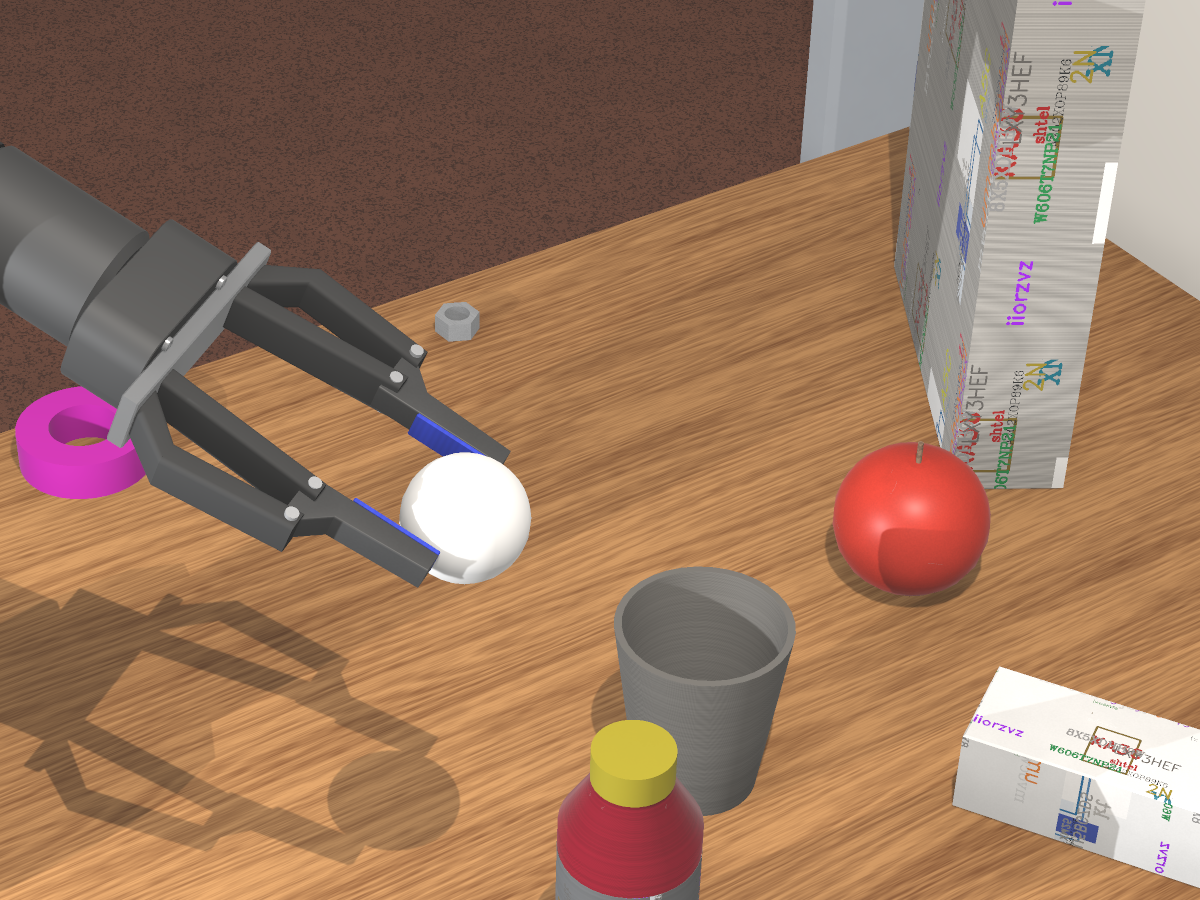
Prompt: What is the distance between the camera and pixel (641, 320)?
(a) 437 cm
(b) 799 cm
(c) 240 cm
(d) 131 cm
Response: d

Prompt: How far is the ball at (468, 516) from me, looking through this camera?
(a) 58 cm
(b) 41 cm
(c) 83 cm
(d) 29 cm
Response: c

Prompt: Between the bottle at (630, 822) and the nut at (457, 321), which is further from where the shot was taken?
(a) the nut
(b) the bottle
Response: a

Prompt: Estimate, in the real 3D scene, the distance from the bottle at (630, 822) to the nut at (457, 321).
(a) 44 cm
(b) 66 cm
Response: a

